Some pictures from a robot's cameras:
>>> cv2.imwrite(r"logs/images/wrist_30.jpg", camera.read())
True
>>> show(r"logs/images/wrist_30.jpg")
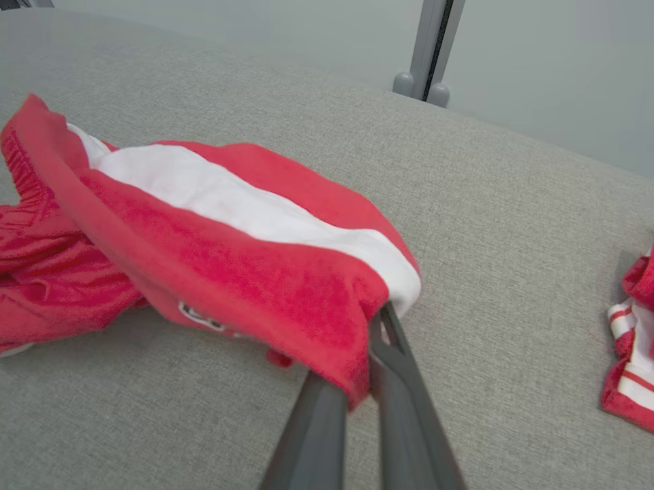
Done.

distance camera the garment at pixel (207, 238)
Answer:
roughly 12.2 cm
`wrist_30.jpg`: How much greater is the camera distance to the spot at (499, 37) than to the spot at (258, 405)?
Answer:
roughly 38.4 cm
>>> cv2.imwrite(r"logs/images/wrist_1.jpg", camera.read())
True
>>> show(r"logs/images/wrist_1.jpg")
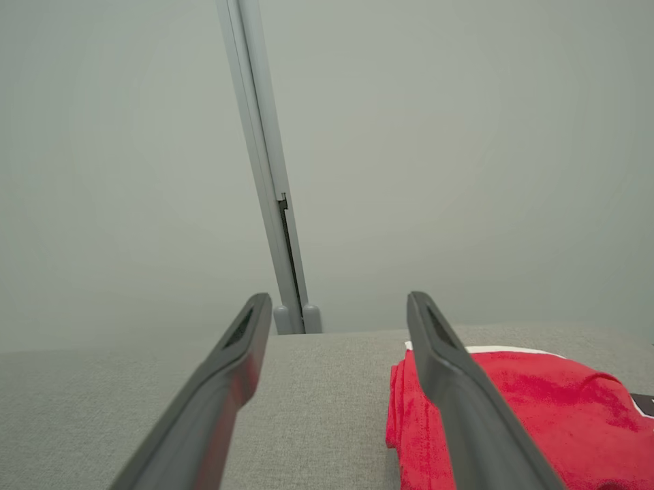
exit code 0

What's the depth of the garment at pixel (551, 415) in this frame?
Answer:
roughly 20.0 cm
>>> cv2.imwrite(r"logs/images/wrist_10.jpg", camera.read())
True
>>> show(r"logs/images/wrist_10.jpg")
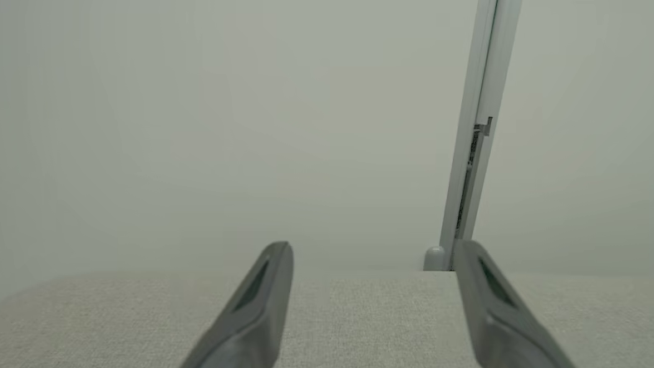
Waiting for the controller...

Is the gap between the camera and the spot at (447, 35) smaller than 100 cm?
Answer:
yes
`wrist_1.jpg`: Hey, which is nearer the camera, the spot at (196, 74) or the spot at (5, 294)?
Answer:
the spot at (196, 74)
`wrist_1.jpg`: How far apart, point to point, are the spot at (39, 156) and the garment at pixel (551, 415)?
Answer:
roughly 98.2 cm
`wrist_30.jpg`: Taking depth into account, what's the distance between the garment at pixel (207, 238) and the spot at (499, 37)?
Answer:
roughly 62.9 cm
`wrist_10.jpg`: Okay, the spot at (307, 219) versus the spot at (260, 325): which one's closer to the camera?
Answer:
the spot at (260, 325)
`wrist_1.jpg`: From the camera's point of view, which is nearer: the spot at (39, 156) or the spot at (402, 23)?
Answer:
the spot at (402, 23)
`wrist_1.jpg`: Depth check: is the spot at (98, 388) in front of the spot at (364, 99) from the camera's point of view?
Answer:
yes
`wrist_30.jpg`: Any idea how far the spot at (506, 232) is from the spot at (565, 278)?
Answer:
roughly 4.9 cm
